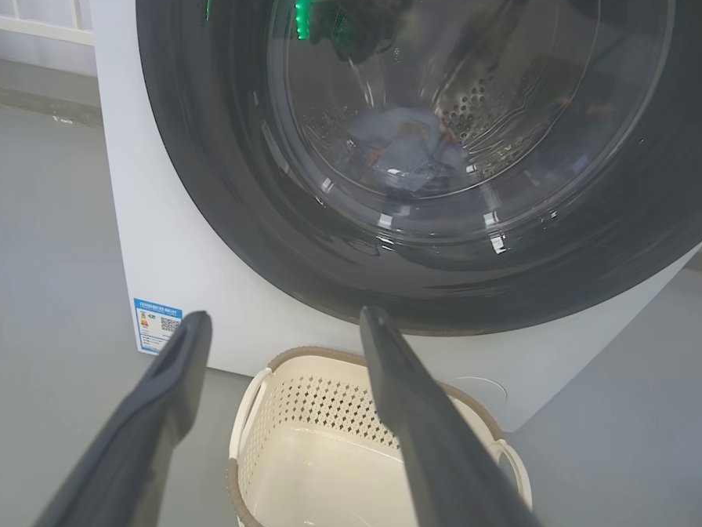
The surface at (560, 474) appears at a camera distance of 55 cm.
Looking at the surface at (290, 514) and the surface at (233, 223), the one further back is the surface at (290, 514).
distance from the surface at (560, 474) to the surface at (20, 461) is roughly 67 cm
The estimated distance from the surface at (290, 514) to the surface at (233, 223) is 34 cm.
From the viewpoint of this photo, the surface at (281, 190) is 33 cm away.
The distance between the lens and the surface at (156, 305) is 45 cm.
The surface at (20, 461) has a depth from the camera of 38 cm.
